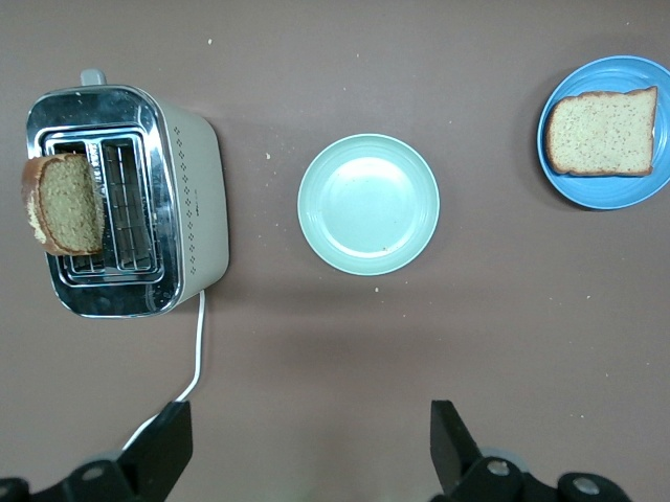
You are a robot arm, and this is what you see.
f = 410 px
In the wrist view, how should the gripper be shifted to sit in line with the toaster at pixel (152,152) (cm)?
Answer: left by 18.4, then up by 14.7
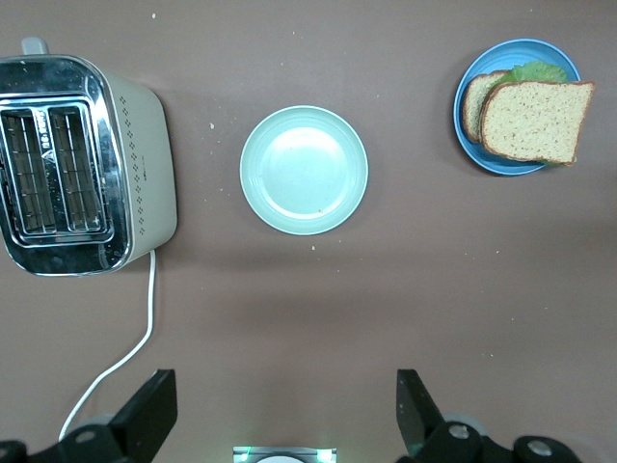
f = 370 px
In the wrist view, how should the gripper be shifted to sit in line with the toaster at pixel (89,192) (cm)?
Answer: left by 26.6, then up by 9.0
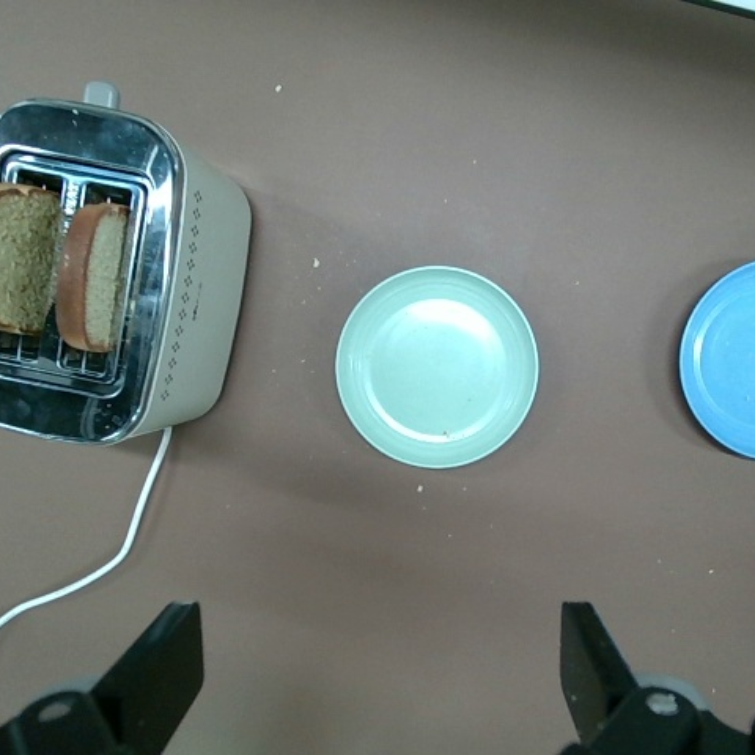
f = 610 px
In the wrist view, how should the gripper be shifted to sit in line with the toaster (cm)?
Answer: left by 23.2, then up by 20.7
